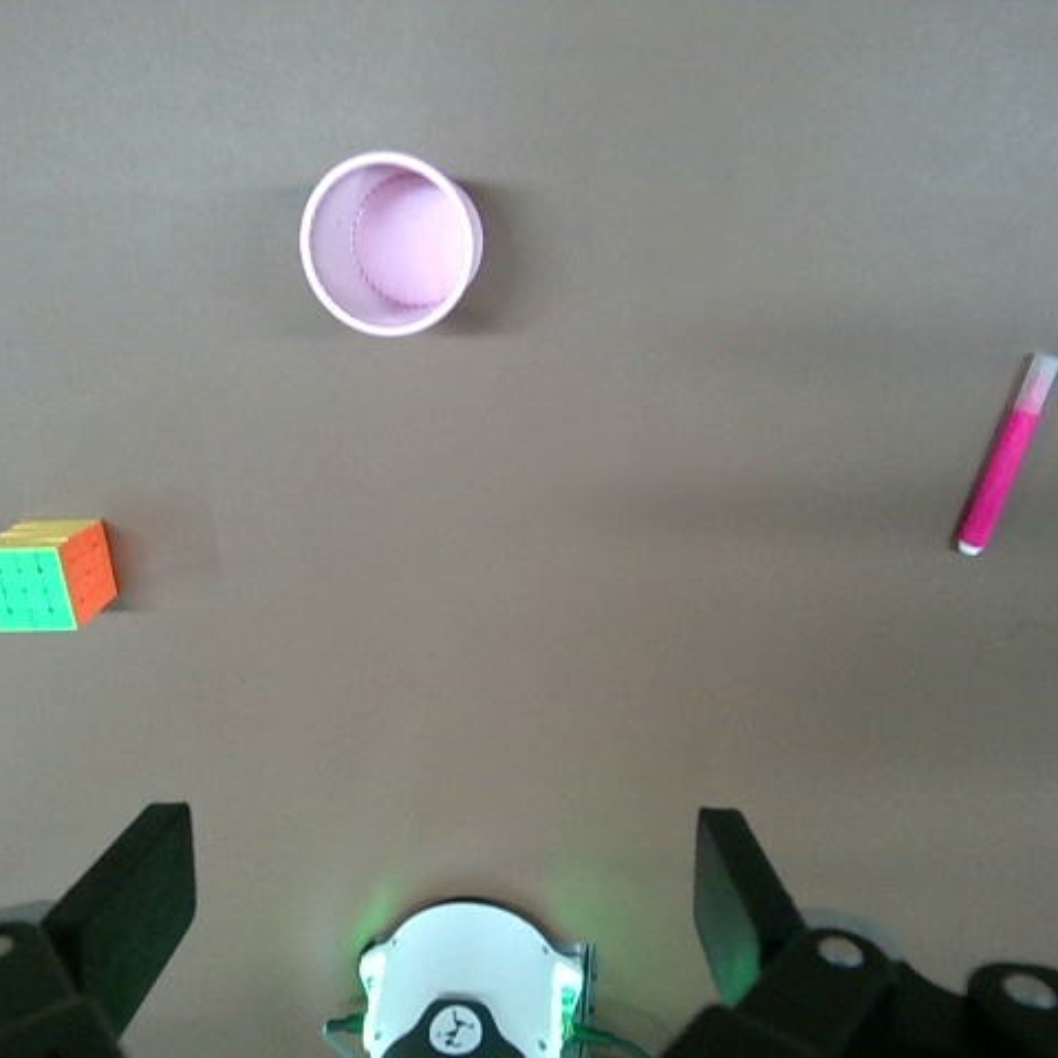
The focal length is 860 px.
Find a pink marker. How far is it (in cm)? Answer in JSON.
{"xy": [1006, 450], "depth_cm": 54.3}
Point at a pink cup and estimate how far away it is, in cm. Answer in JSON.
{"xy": [393, 245], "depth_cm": 52.4}
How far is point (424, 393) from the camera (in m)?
0.560
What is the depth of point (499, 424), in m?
0.564
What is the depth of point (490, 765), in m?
0.656
